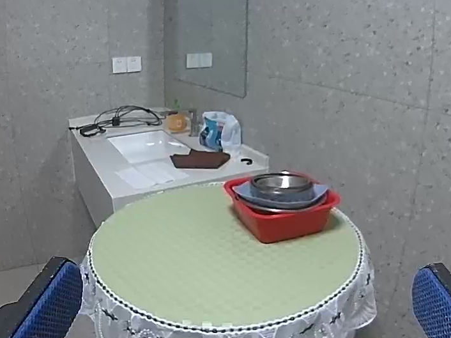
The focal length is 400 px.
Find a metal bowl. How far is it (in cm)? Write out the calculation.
Pixel: (288, 186)
Edges: (251, 186), (313, 186)
Span in the image = 313 - 251 = 62 px
Physical span ≈ 14.4 cm
Distance = focal length × physical span / span in the image = 400 × 14.4 / 62 = 92.9 cm
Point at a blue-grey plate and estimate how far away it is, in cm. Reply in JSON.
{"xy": [242, 192], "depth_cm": 87.5}
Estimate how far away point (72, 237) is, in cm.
221.8
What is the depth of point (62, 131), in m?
2.038
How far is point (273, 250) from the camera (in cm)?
82.0
